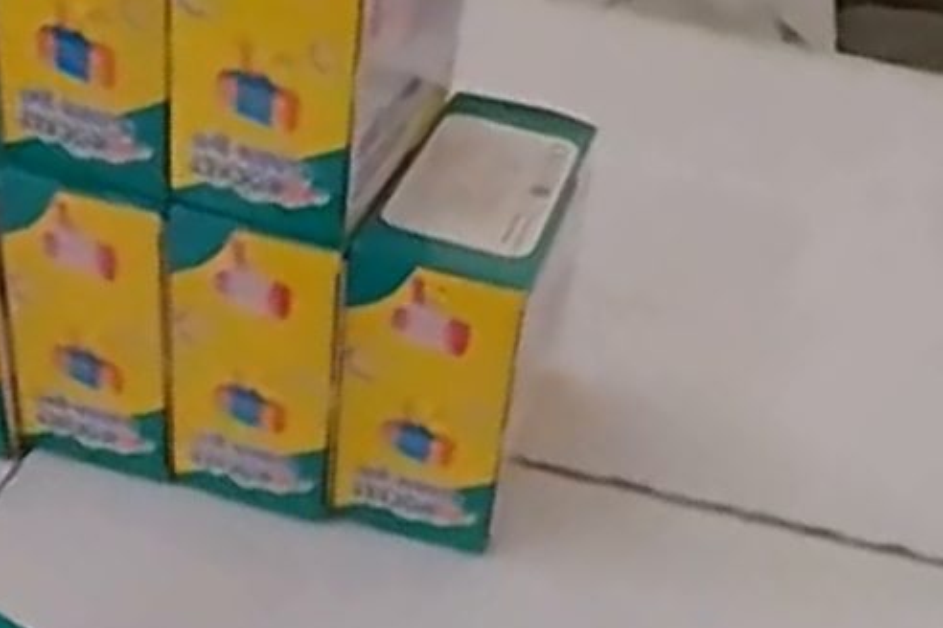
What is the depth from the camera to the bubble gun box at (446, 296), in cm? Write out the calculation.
Edge pixels: (493, 97), (380, 526)
Actual span across the view ≈ 22.3 cm
Apparent span = √((493 − 380)² + (526 − 97)²) = 444 px
Focal length ≈ 1450 px
Distance = focal length × actual span / apparent span = 1450 × 22.3 / 444 = 72.8 cm
